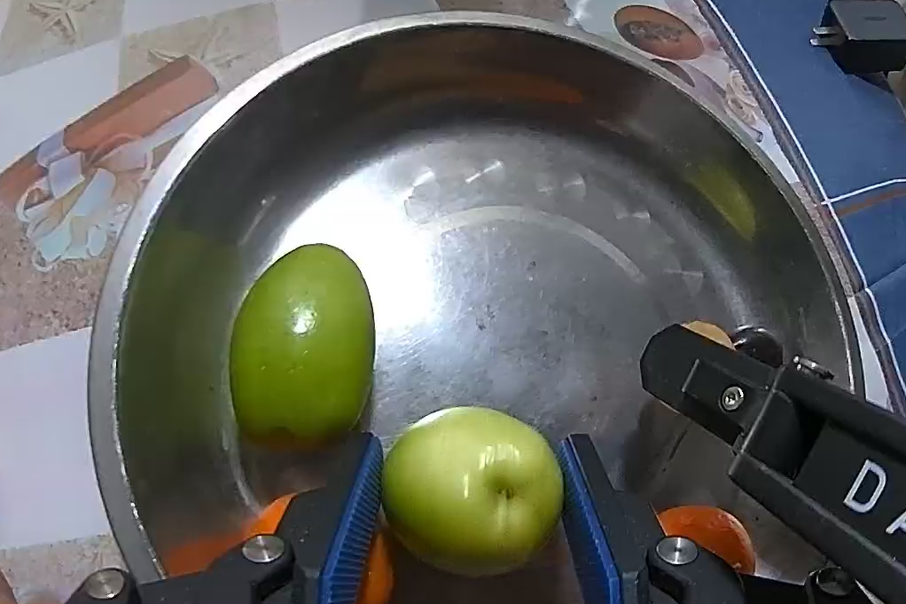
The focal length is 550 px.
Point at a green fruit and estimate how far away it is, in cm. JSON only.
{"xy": [303, 333], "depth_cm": 12.2}
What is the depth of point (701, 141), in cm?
18.3
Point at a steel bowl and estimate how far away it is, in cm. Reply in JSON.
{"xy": [535, 200], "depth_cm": 18.7}
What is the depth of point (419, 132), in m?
0.180
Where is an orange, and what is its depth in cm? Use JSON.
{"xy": [712, 529], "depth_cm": 13.3}
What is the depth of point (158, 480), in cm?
11.1
